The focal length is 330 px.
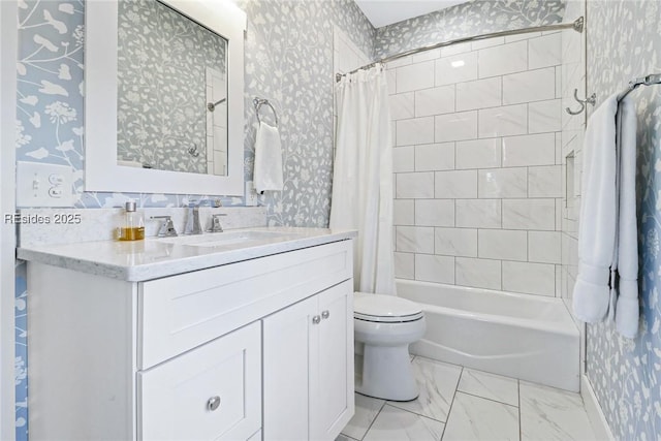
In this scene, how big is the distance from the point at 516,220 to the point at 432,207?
625 mm

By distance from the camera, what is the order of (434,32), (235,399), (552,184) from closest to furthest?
(235,399), (552,184), (434,32)

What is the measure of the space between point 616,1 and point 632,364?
4.16 feet

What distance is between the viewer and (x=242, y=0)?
160 centimetres

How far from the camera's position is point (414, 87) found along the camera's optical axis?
2.82m

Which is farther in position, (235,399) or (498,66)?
(498,66)

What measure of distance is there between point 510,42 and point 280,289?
2556 millimetres

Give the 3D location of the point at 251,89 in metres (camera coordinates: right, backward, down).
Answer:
(-0.39, -1.66, -0.65)

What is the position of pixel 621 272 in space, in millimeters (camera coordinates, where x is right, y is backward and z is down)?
(832, -956, 148)

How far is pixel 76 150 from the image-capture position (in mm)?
1007

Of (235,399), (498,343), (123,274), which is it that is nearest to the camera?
(123,274)

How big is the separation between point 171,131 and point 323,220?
1.16m

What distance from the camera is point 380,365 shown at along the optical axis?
1.78m

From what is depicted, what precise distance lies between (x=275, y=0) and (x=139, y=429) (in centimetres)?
197

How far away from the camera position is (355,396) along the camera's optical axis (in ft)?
5.94

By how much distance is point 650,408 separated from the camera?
93 cm

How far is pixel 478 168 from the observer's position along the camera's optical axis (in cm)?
258

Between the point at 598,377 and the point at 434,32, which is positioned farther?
the point at 434,32

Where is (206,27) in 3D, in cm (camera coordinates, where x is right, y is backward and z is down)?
(-54, -144, -83)

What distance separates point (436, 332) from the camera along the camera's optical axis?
2164 millimetres

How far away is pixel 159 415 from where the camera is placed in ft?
2.27

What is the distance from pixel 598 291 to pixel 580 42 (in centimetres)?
148

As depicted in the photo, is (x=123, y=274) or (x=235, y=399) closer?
(x=123, y=274)
